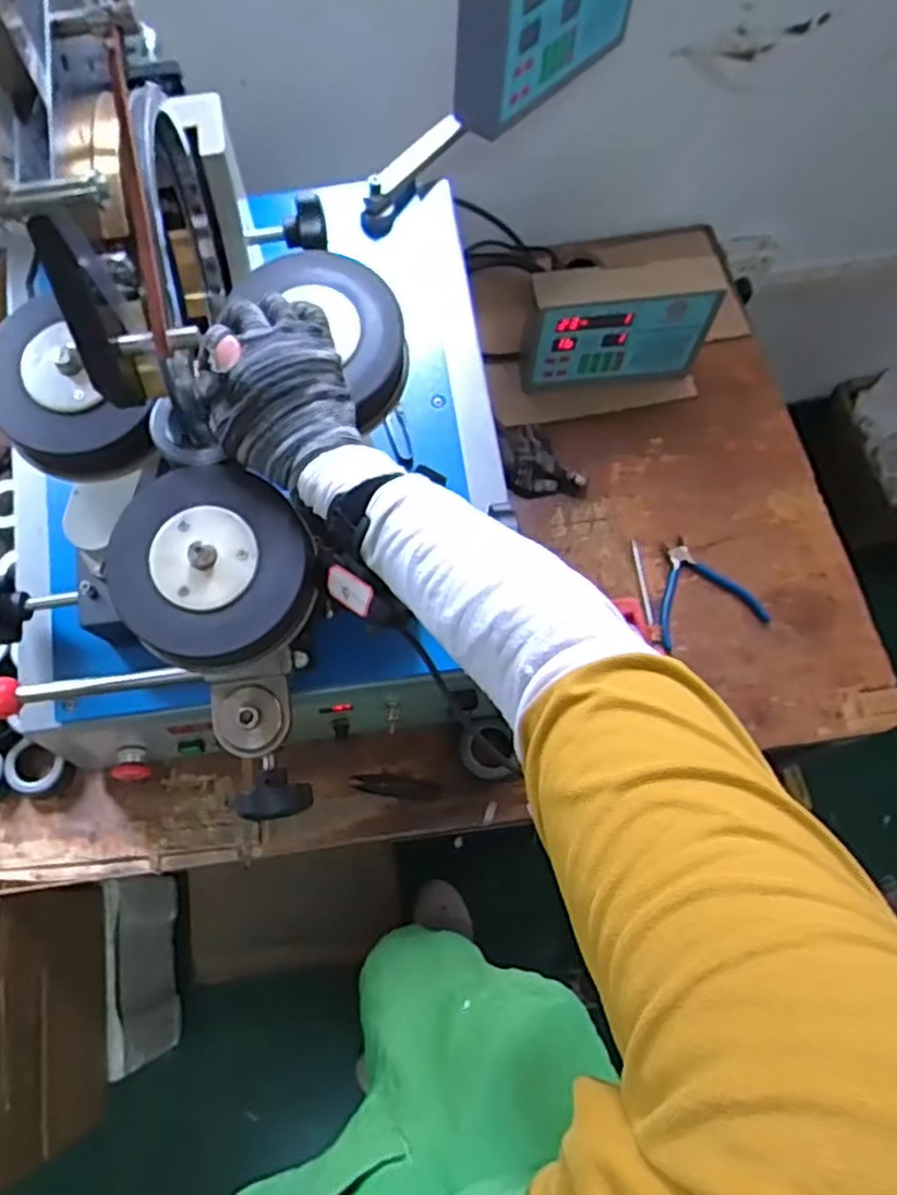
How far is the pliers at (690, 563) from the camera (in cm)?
90.8
